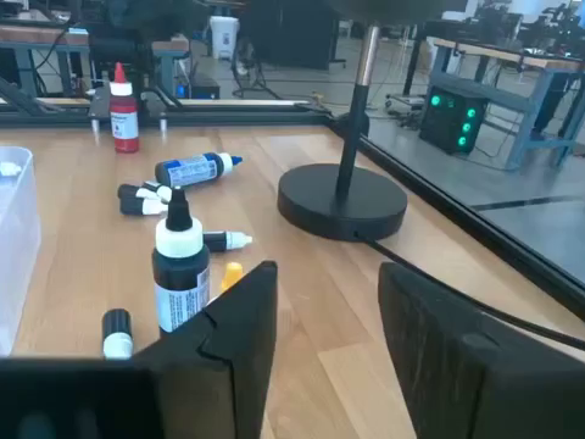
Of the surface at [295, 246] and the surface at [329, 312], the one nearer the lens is the surface at [329, 312].
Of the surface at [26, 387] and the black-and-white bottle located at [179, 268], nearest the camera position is the surface at [26, 387].
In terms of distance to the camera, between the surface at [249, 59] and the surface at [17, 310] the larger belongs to the surface at [249, 59].
